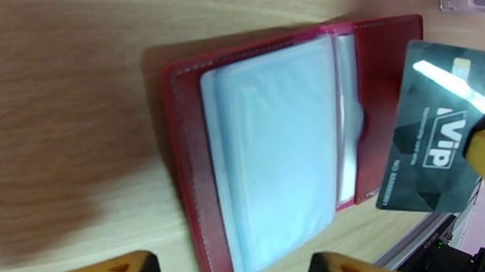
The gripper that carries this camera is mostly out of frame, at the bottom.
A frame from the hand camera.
The left-right offset of the dark credit card at [452, 85] with respect to the end effector is 3.7 inches right.
Centering the tool tip on the card holder at [379, 40] calls for a sideways translation of 3.0 inches right.
The dark credit card at [452, 85] lies ahead of the gripper tips, along the gripper axis, by 2.1 inches.
The axial distance from the jaws to the card holder at [379, 40] is 3.9 inches.
On the wrist cam picture, the card holder at [379, 40] is away from where the fingers aim, vertically, by 1.5 inches up.
From the hand camera's perspective, the dark credit card at [452, 85] is offset from the gripper centerline by 1.3 inches up.
